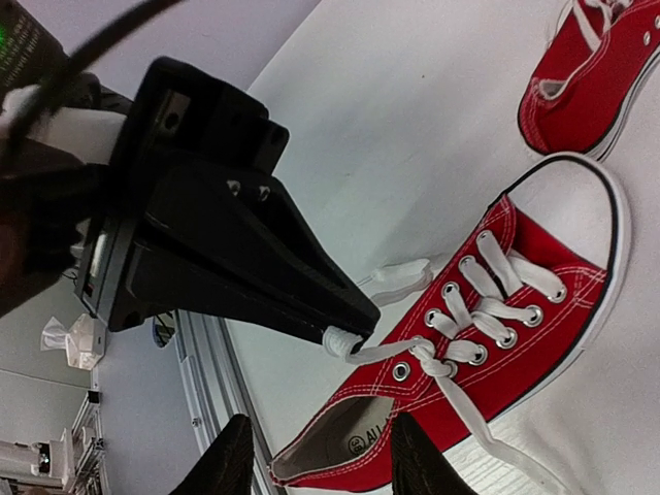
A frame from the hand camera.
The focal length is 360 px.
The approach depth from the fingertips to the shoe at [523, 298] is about 58 mm.
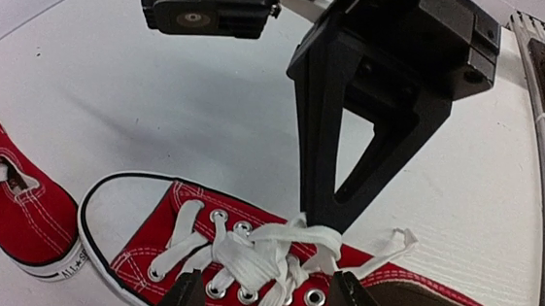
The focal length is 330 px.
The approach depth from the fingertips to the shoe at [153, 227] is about 63 mm.
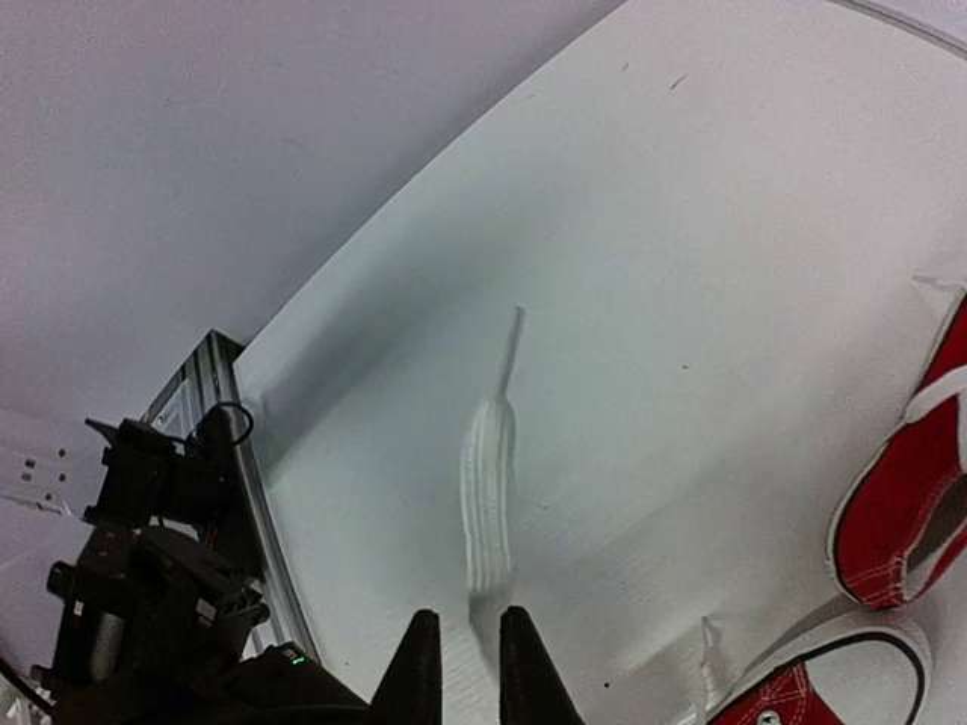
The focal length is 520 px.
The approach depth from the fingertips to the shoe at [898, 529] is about 48 mm.
